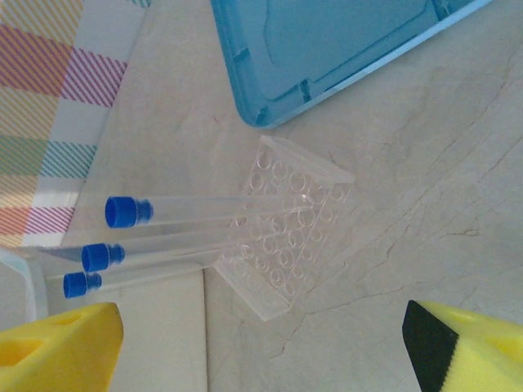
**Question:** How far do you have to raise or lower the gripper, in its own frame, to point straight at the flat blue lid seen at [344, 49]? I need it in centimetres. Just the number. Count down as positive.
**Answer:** -6.6

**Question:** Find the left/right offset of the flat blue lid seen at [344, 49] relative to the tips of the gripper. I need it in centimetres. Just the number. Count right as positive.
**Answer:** +6.3

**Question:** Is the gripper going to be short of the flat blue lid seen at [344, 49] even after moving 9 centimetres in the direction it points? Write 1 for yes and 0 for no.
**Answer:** 1

